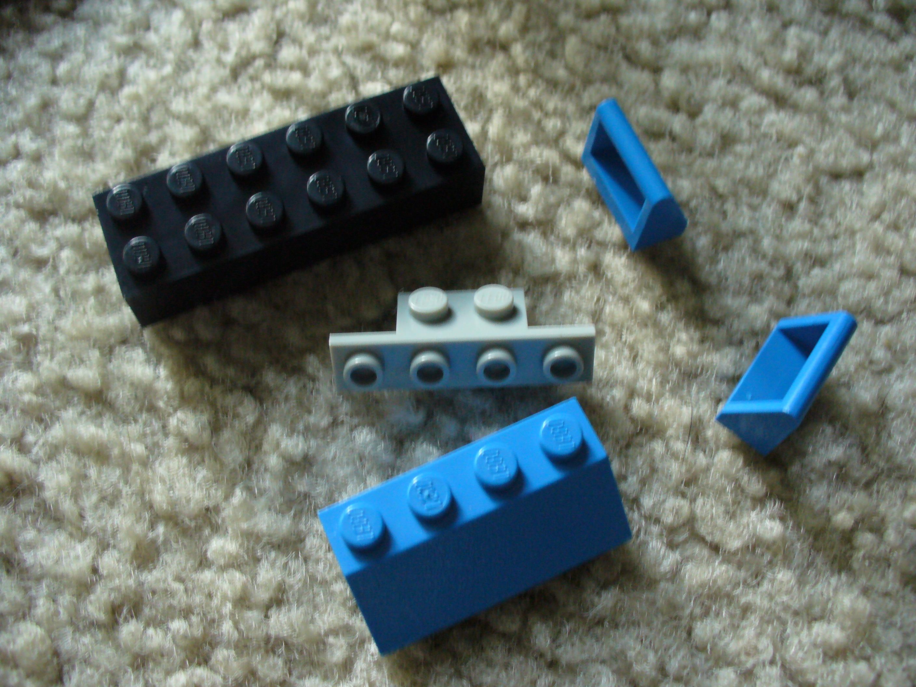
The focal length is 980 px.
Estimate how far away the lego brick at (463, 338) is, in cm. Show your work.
Edges: (328, 340), (595, 333)
Actual span ≈ 3.3 cm
Span in the image = √((595 - 328)² + (340 - 333)²) = 267 px
Distance = focal length · actual span / span in the image = 980 · 3.3 / 267 = 12.1 cm
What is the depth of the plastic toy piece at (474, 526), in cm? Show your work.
Edges: (347, 582), (610, 464)
Actual span ≈ 3.3 cm
Span in the image = √((610 - 347)² + (582 - 464)²) = 288 px
Distance = focal length · actual span / span in the image = 980 · 3.3 / 288 = 11.2 cm
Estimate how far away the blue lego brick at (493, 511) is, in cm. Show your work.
Edges: (349, 587), (612, 471)
Actual span ≈ 3.3 cm
Span in the image = √((612 - 349)² + (587 - 471)²) = 287 px
Distance = focal length · actual span / span in the image = 980 · 3.3 / 287 = 11.3 cm
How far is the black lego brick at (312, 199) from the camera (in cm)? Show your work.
Edges: (113, 264), (468, 134)
Actual span ≈ 5.0 cm
Span in the image = √((468 - 113)² + (264 - 134)²) = 378 px
Distance = focal length · actual span / span in the image = 980 · 5.0 / 378 = 13.0 cm
